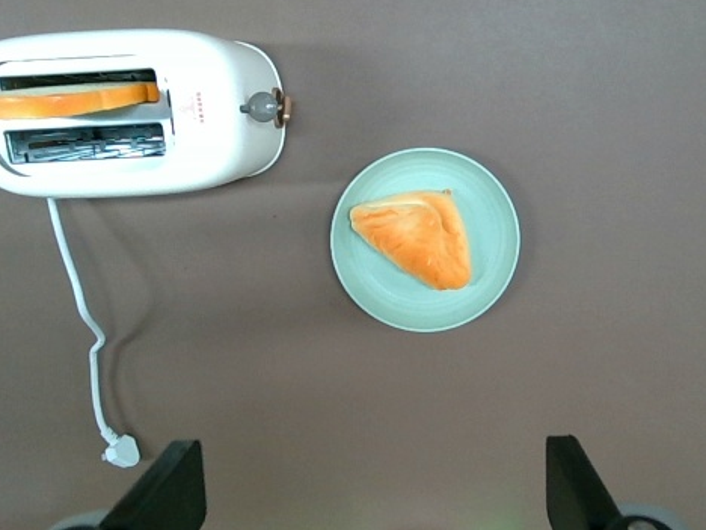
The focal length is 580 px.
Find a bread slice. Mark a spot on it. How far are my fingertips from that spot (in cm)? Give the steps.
Where the fingertips would meet: at (380, 432), depth ≈ 15.5 cm
Bread slice: at (415, 227), depth ≈ 58.5 cm
Ahead = object depth - fingertip depth = 58.5 - 15.5 = 43.0 cm
Right of the fingertips ≈ 0.8 cm
Down from the fingertips ≈ -5.8 cm
Total distance = √(ahead² + right² + down²) = √(43.0² + 0.8² + (-5.8)²) = 43.4 cm
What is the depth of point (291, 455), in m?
0.69
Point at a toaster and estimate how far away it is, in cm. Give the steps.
Pixel: (113, 110)
Edges: (120, 31), (128, 196)
Apparent size = √((128 - 120)² + (196 - 31)²) = 165 px
Physical size ≈ 12.8 cm
Depth = focal length · physical size / apparent size = 580 · 12.8 / 165 = 45.0 cm
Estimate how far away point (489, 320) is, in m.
0.65
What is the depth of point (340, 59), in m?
0.59
